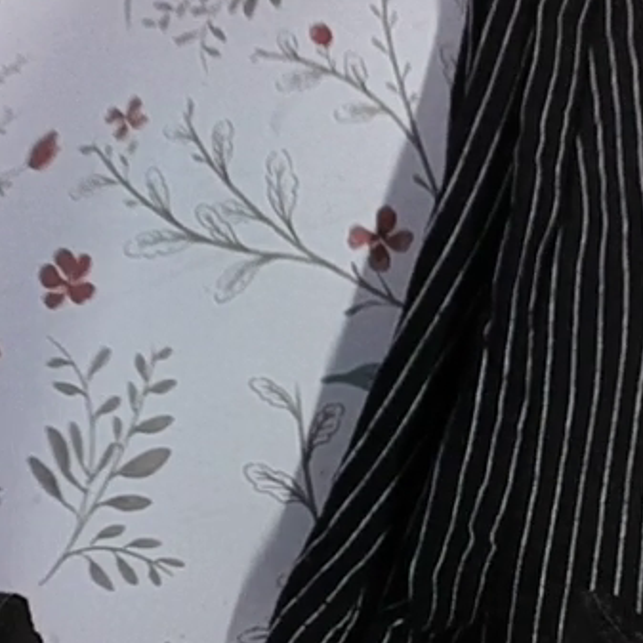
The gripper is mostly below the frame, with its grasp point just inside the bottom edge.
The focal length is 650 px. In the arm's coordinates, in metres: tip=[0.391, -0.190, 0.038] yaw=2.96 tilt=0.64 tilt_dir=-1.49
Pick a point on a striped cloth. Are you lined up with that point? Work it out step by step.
Striped cloth: pixel (582, 422)
Spot straight below the gripper: (327, 596)
Error right in the picture ≈ 0.049 m
Error up in the picture ≈ 0.033 m
Picture right, in the arm's axes = (cos(yaw), sin(yaw)) = (cos(2.96), sin(2.96)) = (-0.984, 0.181)
Picture up, in the arm's axes = (-sin(yaw), cos(yaw)) = (-0.181, -0.984)
Move = error right × picture right + error up × picture up = 0.049 × (-0.984, 0.181) + 0.033 × (-0.181, -0.984) = (-0.054, -0.024) m
Target = tip + move = (0.391, -0.190) + (-0.054, -0.024) = (0.337, -0.214) m
Distance to move = √((-0.054)² + (-0.024)²) = 0.059 m
Lined up (within 0.02 m)? 0.059 ≥ 0.02, so no
